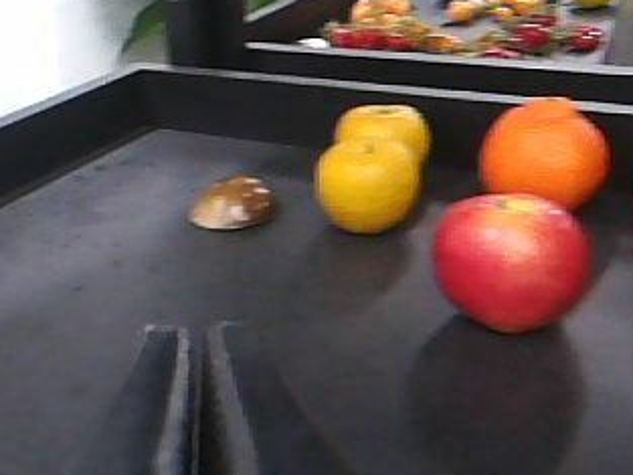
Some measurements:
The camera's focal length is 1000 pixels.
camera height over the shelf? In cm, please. Around 36.3 centimeters.
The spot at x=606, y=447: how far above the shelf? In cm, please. Around 0.0 centimeters.
